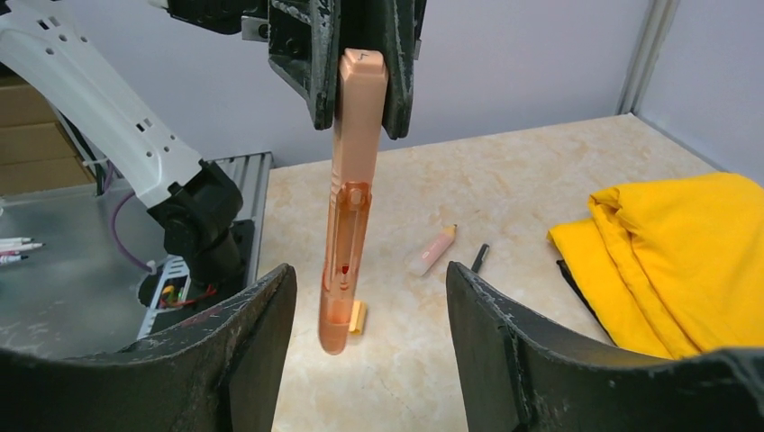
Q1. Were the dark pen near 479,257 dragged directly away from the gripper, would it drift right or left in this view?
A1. right

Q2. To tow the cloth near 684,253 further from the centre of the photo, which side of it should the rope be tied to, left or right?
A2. right

